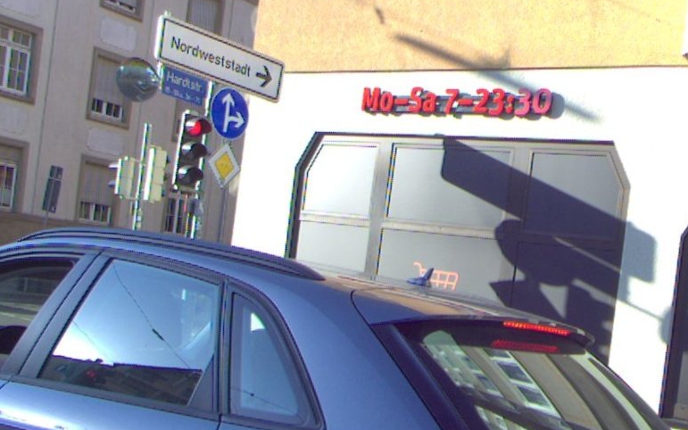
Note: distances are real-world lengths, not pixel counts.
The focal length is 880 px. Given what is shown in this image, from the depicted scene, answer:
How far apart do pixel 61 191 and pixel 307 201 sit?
18961 millimetres

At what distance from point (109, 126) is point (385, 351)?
30096mm

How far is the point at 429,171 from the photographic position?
1126 cm

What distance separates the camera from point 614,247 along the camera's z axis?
9579 millimetres

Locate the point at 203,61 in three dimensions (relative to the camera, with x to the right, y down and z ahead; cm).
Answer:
(-157, -169, 1086)

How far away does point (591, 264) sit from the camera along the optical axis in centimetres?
973

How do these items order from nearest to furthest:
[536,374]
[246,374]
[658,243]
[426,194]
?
1. [536,374]
2. [246,374]
3. [658,243]
4. [426,194]

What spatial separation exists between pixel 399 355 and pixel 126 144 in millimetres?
30479

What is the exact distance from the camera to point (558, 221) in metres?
10.1

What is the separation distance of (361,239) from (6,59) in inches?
798

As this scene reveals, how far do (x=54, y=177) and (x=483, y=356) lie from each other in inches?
1026

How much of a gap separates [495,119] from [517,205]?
1.07 meters

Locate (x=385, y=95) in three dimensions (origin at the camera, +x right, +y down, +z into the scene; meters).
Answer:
(0.58, -1.48, 11.81)

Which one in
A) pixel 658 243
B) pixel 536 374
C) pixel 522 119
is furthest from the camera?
pixel 522 119

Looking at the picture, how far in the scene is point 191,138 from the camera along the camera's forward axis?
3628 centimetres

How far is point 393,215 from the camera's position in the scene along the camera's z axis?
1157 cm

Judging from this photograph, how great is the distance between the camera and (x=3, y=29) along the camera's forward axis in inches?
1128

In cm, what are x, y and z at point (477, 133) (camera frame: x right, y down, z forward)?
(166, -96, 1086)

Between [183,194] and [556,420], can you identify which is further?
[183,194]

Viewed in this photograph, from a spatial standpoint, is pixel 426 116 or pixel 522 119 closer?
pixel 522 119

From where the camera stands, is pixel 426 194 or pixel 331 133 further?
pixel 331 133

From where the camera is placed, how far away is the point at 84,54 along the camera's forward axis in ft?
99.4

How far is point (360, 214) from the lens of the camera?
468 inches
